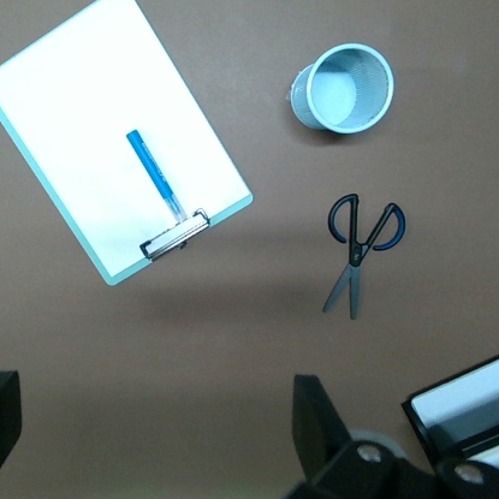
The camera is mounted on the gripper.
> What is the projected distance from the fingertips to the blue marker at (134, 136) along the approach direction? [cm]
Roughly 42.2 cm.
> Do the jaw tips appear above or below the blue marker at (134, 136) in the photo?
In the photo, the jaw tips are below the blue marker at (134, 136).
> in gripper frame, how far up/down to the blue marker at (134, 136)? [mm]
Go 111 mm up.
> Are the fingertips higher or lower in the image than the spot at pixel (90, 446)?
The fingertips are higher in the image.
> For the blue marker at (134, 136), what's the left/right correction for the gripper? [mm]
Should be 56 mm left.
